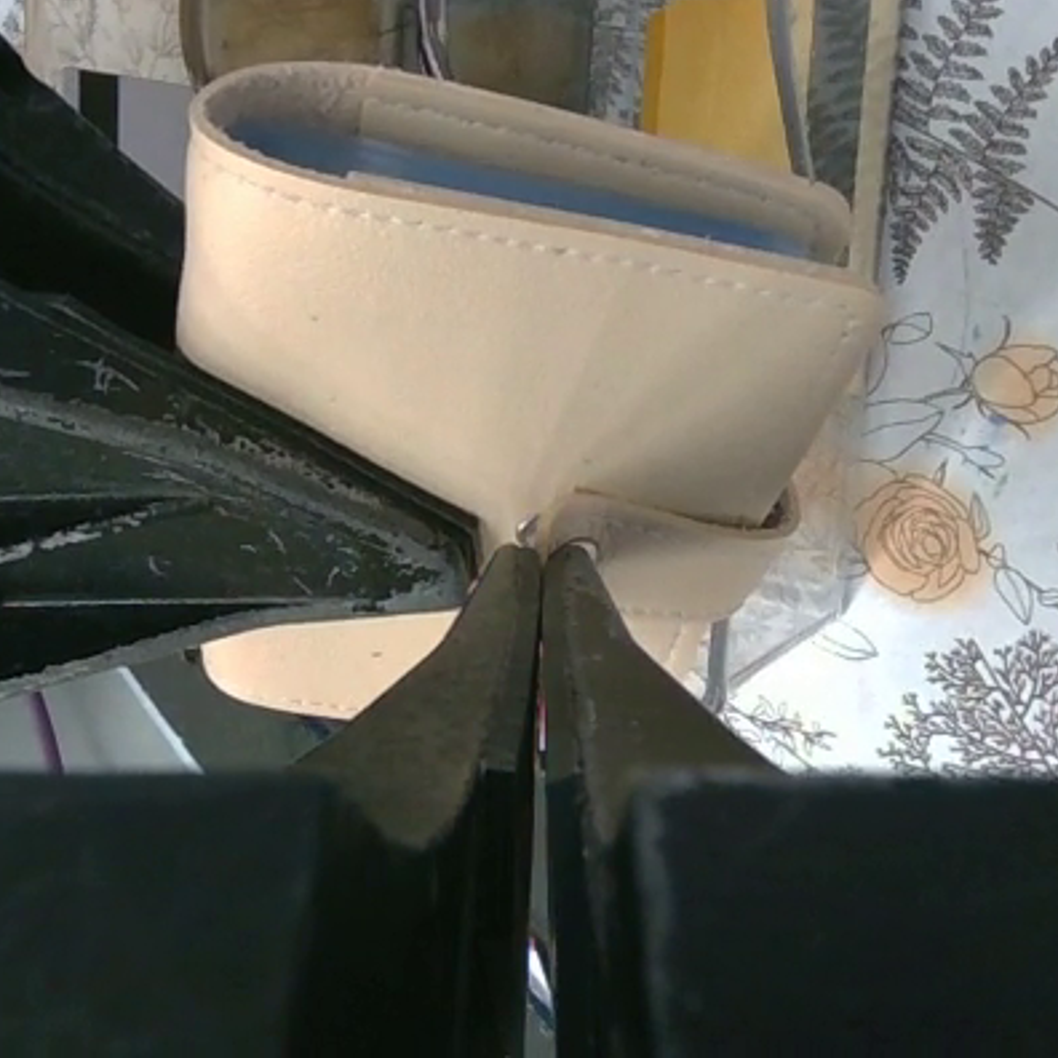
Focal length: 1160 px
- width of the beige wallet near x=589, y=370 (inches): 1.9
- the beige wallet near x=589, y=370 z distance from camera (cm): 12.7
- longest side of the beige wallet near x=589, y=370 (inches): 3.1
